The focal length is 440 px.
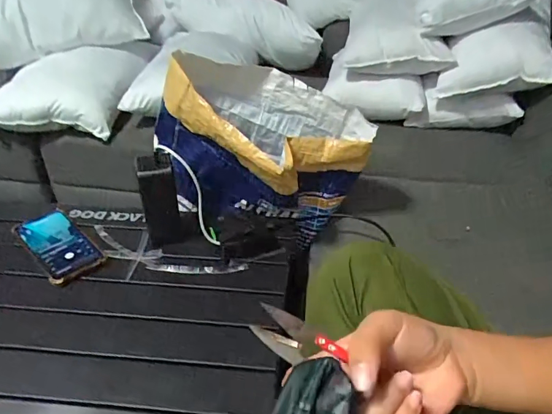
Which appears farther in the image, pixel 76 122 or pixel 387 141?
pixel 387 141

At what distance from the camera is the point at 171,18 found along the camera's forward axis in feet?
4.360

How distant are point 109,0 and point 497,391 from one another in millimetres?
1135

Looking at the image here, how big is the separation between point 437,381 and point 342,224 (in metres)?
0.471

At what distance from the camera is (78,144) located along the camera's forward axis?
103.1cm

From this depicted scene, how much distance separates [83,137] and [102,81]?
15.4cm

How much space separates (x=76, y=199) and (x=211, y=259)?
2.222 feet

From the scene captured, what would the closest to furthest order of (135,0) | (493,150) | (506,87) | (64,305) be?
(64,305) < (506,87) < (493,150) < (135,0)

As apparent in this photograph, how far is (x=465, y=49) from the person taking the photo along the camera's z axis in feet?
3.293

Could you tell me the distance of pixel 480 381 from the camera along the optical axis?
0.293m

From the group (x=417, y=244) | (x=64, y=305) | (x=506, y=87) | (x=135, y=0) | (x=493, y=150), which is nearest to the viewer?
(x=64, y=305)

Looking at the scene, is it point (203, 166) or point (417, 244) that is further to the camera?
point (417, 244)

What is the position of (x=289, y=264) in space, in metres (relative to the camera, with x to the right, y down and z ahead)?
(0.020, 0.083, 0.636)

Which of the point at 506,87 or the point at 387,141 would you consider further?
the point at 387,141

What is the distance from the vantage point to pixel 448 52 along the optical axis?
3.240ft

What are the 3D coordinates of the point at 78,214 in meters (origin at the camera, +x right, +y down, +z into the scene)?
(-0.329, 0.012, 0.731)

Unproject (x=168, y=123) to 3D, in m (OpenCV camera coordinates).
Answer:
(-0.168, -0.131, 0.686)

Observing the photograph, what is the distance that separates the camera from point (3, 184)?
1118 millimetres

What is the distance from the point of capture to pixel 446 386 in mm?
281

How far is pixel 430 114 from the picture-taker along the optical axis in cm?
107.4

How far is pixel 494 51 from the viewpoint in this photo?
1.023 metres

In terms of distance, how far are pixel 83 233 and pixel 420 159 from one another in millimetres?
838

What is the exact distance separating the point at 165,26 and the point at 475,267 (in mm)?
1125
